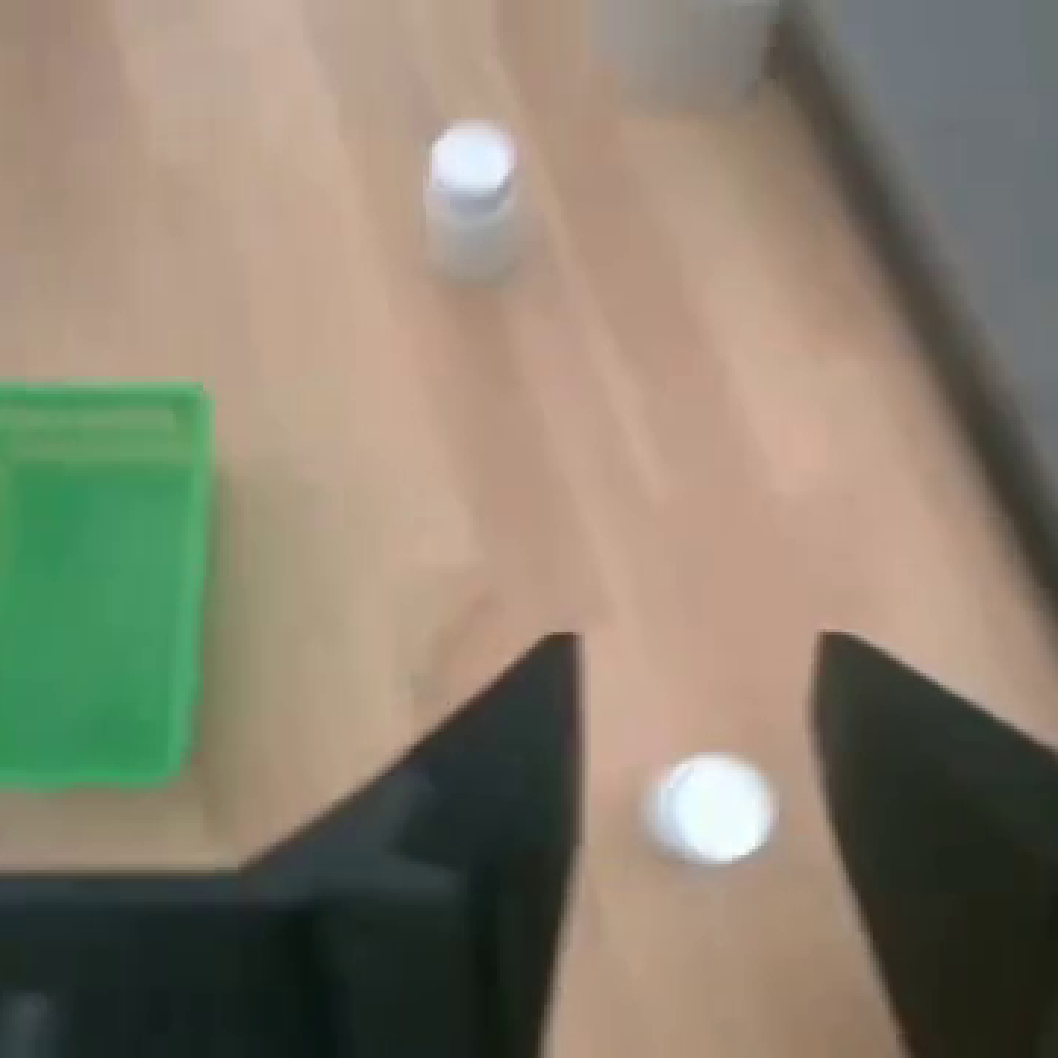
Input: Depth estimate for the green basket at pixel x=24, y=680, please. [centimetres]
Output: That's 38.7 centimeters.
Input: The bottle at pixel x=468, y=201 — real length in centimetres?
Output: I'd put the bottle at pixel x=468, y=201 at 7.6 centimeters.
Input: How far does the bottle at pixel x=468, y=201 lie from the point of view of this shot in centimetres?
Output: Its depth is about 41.3 centimeters.
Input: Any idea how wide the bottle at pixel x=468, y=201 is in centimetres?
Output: About 4.1 centimeters across.
